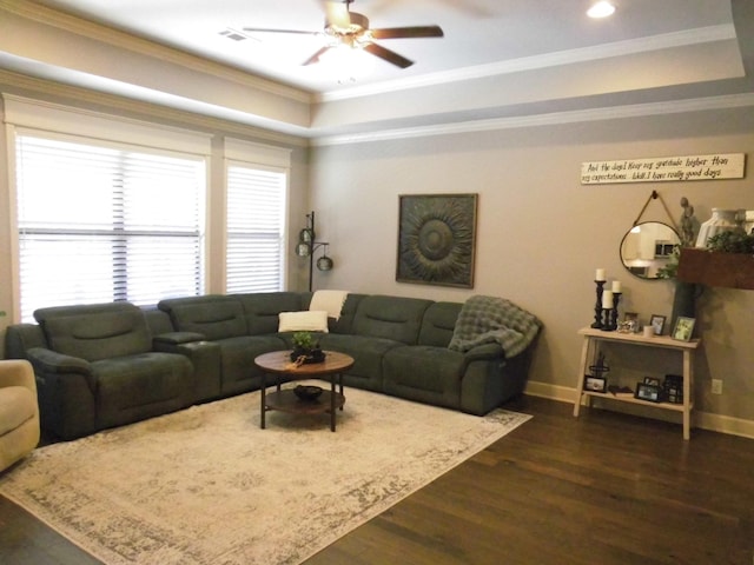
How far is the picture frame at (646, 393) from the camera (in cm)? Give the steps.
Edge pixels: (635, 390), (661, 395)
Real size ~ 20.7 cm
Apparent size = sqrt((661 - 635)**2 + (395 - 390)**2) = 26 px
Focal length ~ 540 px
Depth = focal length * real size / apparent size = 540 * 20.7 / 26 = 429.9 cm
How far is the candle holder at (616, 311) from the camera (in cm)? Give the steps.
Edge pixels: (616, 292), (614, 330)
Real size ~ 31.7 cm
Apparent size = sqrt((616 - 614)**2 + (330 - 292)**2) = 38 px
Depth = focal length * real size / apparent size = 540 * 31.7 / 38 = 450.5 cm
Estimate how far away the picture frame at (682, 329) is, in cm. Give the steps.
Edge pixels: (687, 316), (680, 341)
Real size ~ 19.0 cm
Apparent size = sqrt((687 - 680)**2 + (341 - 316)**2) = 26 px
Depth = focal length * real size / apparent size = 540 * 19.0 / 26 = 394.6 cm
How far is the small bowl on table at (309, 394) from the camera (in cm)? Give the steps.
Edge pixels: (293, 390), (323, 392)
Real size ~ 23.2 cm
Apparent size = sqrt((323 - 293)**2 + (392 - 390)**2) = 30 px
Depth = focal length * real size / apparent size = 540 * 23.2 / 30 = 417.6 cm
